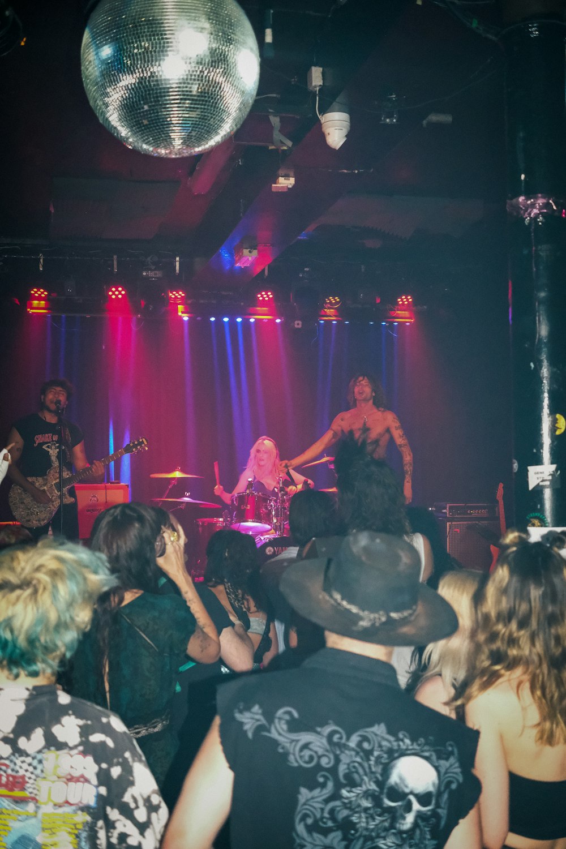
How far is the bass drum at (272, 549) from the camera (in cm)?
602.0
